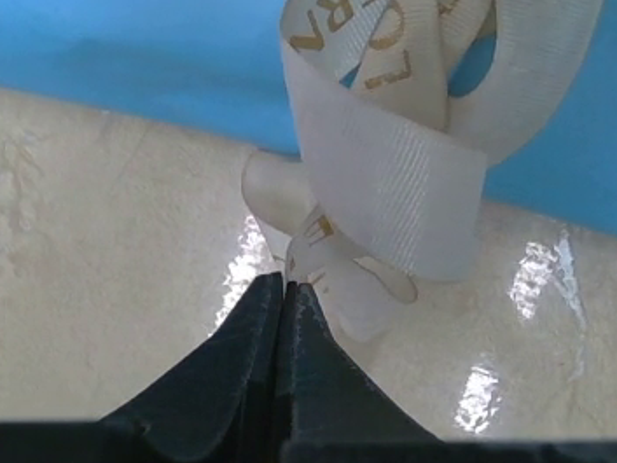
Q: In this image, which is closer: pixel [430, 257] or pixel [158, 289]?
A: pixel [430, 257]
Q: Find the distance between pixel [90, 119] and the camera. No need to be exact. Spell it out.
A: two hundred sixteen millimetres
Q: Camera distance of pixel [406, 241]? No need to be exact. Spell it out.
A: one hundred thirty millimetres
